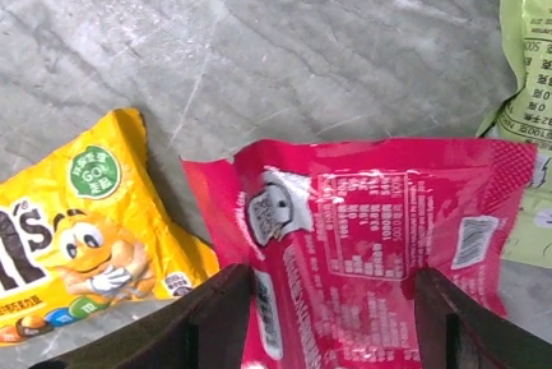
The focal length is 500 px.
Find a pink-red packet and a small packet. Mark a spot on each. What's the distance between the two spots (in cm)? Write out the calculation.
Pink-red packet: at (334, 224), depth ≈ 13.5 cm
Small packet: at (74, 238), depth ≈ 15.1 cm
Difference across the image ≈ 8.0 cm
Depth difference = 15.1 − 13.5 = 1.6 cm
Total distance = √(difference across the image² + depth difference²) = √(8.0² + 1.6²) = 8.2 cm
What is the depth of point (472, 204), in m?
0.13
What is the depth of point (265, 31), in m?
0.14
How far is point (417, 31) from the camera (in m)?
0.13
